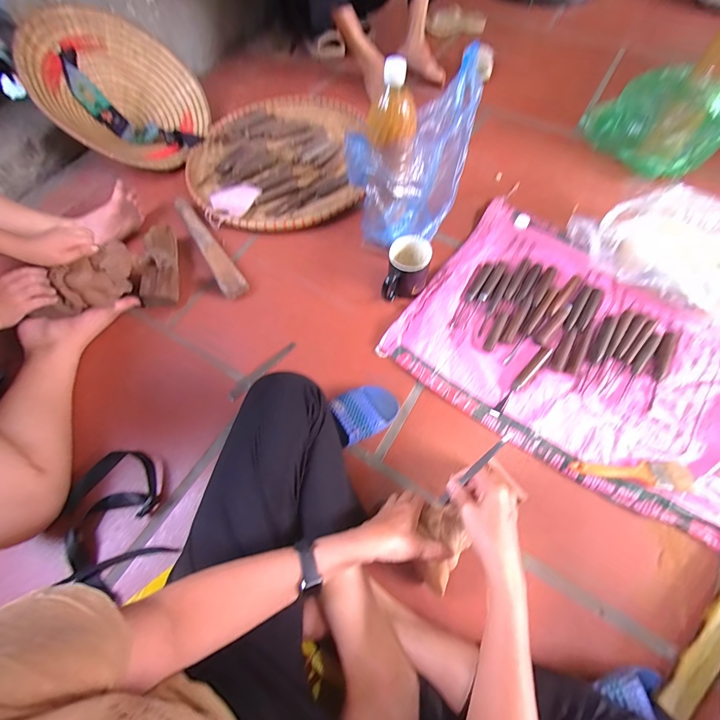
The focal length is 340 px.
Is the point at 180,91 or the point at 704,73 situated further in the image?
the point at 180,91

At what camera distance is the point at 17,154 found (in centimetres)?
86.6

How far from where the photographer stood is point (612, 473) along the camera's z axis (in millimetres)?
536

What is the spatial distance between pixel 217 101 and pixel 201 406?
95.6 cm

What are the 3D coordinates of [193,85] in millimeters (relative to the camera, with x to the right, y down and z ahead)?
(-494, -818, 1004)

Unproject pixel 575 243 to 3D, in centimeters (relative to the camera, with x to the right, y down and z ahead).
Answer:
(46.9, -25.3, 73.9)

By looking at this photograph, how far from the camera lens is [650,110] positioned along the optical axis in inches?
30.55

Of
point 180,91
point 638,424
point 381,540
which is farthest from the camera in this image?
point 180,91

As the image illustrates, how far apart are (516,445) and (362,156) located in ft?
1.95

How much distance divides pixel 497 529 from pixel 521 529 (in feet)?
0.58

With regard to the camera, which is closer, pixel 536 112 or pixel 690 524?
pixel 690 524

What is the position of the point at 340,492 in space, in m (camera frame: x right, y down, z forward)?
(-0.026, 0.176, 0.451)

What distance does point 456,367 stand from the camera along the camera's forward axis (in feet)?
2.10

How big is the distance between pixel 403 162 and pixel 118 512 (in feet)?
2.53

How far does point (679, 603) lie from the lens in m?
0.47

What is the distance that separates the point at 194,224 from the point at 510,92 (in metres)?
1.01

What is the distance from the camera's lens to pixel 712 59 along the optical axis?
26.36 inches

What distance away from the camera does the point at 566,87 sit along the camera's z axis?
1.00 metres

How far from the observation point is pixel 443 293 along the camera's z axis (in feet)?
2.30

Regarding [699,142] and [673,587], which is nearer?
[673,587]

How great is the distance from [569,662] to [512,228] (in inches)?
30.88

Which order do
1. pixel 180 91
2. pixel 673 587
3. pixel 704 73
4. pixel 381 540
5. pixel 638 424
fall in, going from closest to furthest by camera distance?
pixel 381 540
pixel 673 587
pixel 638 424
pixel 704 73
pixel 180 91

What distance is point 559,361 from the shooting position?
24.96 inches
